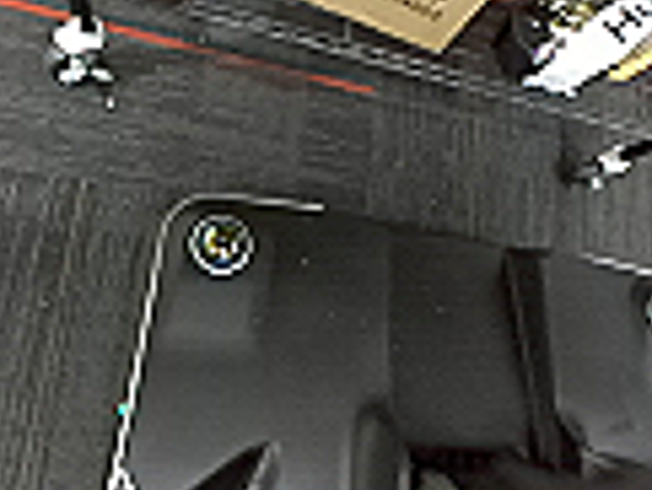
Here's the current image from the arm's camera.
How much farther into the scene does point (72,390) lie than point (525,390)? (Unit: mm)
110 mm
What distance is point (369,18) from the camera at? (Unit: mm)
611 mm
Which would the camera see as farther away: point (503,72) or point (557,385)?
Point (503,72)
Is it the case that point (336,110) is closer to the camera than point (455,78)? Reply YES or NO.
NO
Now find how far point (336,110) is from point (557,385). (Unit: mm)
551 mm
